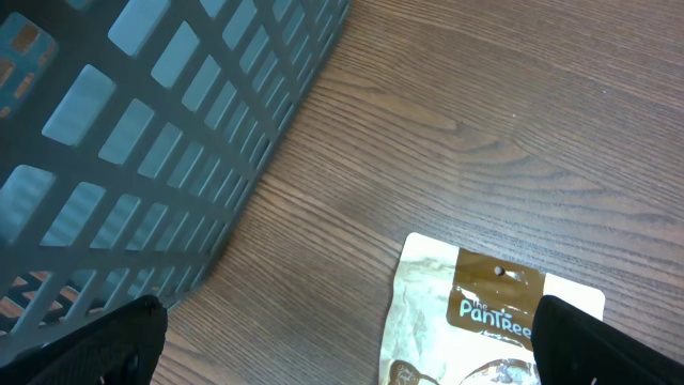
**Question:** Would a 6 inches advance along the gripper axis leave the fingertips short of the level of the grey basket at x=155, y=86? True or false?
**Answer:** False

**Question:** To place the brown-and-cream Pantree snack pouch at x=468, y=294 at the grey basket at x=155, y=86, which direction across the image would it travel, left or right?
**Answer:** Left

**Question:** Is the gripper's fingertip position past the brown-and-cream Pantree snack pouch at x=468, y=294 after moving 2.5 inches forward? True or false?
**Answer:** False

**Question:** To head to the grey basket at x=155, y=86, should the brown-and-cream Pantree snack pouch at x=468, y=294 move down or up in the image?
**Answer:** Up

